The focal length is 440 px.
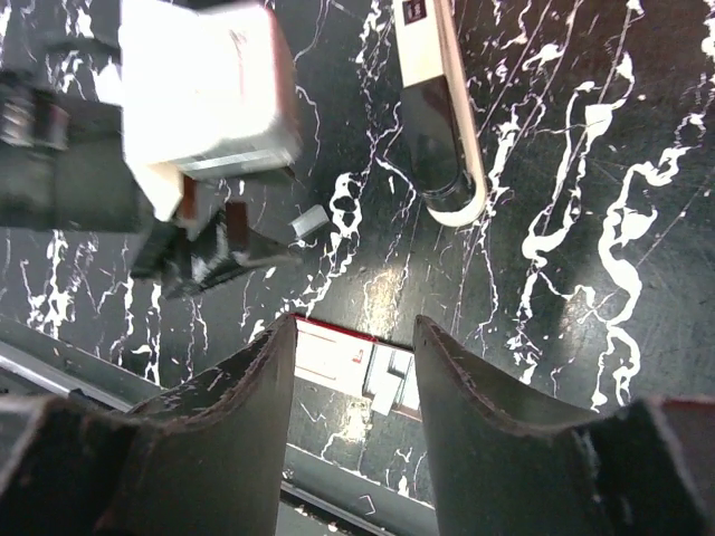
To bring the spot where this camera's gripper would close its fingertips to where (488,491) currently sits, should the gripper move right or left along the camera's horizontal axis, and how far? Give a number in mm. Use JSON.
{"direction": "right", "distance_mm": 21}

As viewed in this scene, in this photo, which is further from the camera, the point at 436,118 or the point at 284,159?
the point at 436,118

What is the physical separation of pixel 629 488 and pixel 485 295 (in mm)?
235

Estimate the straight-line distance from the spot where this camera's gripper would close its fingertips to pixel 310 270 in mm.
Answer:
170

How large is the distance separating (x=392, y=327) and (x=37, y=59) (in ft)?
1.45

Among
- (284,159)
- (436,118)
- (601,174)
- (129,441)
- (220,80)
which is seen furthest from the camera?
(601,174)

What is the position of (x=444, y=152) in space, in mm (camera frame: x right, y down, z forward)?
(40, -59, 215)

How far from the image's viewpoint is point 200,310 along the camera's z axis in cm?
35.4

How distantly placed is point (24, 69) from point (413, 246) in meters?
0.45

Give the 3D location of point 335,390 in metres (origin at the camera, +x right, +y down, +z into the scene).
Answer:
(-0.018, 0.083, 0.308)

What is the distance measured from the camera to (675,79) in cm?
22.7

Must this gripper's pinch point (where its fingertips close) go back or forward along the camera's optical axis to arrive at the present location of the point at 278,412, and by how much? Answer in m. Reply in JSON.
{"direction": "back", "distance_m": 0.033}

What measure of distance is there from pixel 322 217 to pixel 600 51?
193 millimetres

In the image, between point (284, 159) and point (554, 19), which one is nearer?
point (284, 159)

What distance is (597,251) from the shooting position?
243mm

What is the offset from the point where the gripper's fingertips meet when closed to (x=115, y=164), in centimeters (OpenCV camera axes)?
(-9.6, -6.2, 2.3)

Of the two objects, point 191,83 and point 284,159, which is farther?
point 284,159

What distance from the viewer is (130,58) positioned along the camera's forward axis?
0.393 ft

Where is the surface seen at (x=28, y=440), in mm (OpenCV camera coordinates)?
(-26, 13, 34)

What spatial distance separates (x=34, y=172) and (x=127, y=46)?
2.83 inches

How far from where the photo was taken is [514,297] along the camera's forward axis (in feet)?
0.85

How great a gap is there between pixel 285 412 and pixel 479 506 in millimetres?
69

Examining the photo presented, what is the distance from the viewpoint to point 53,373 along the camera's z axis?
430 mm

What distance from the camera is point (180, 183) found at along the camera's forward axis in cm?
15.5

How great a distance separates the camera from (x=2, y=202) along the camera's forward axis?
158 millimetres

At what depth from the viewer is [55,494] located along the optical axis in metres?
0.04

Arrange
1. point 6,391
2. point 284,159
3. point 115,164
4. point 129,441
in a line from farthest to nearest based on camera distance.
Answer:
1. point 6,391
2. point 115,164
3. point 284,159
4. point 129,441
